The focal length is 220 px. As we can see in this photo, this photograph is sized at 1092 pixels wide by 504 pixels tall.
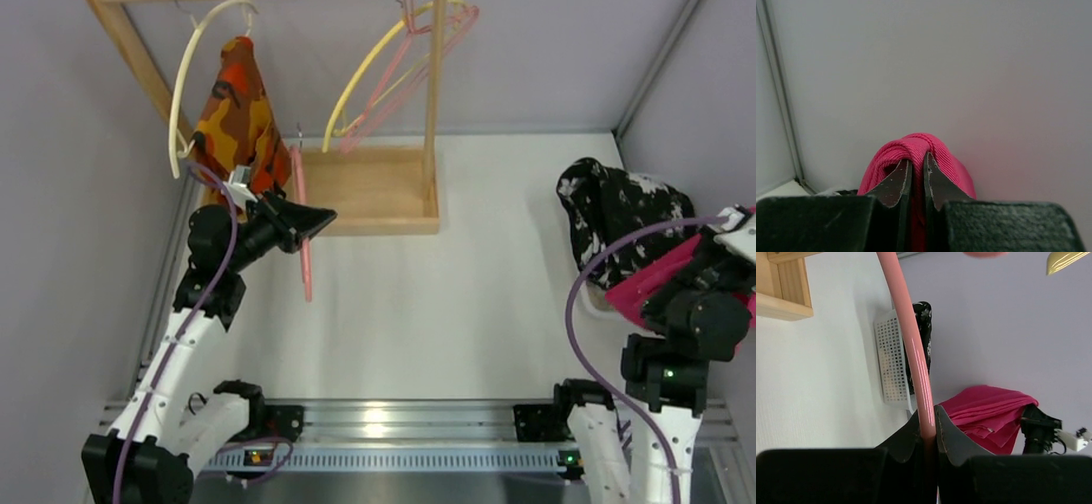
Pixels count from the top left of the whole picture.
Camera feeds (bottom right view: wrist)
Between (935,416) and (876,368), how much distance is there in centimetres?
60.7

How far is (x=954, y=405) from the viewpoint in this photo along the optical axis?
0.70m

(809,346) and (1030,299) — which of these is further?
(1030,299)

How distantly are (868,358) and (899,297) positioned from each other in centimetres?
60.4

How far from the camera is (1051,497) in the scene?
0.03 meters

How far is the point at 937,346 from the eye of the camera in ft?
2.94

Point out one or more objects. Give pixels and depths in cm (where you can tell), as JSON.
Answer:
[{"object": "bare salmon hanger", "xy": [915, 347]}, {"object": "white basket", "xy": [892, 353], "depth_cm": 68.3}]

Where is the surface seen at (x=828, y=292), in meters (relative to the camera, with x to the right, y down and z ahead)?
(-0.225, -0.202, 0.532)

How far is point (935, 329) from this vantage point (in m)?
0.89

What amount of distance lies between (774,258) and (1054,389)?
2.783 feet

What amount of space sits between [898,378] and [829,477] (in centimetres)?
64.9

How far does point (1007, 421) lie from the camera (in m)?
0.61

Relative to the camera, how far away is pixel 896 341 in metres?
0.67

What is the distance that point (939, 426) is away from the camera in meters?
0.10

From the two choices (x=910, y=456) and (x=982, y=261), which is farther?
(x=982, y=261)

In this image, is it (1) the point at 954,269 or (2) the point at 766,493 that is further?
(1) the point at 954,269

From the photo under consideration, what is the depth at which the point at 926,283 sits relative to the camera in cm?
88.9

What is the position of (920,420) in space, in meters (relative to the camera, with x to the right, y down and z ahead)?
(-0.001, 0.018, 0.095)
